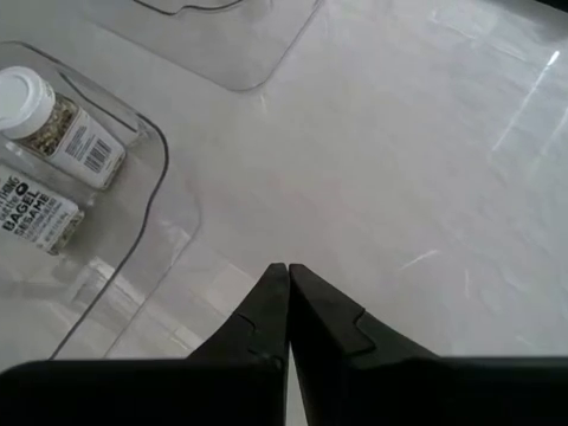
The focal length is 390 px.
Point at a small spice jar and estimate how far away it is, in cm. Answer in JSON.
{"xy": [30, 113], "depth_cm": 23.3}
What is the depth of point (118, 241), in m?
0.320
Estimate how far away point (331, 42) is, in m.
0.343
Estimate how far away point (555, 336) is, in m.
0.256
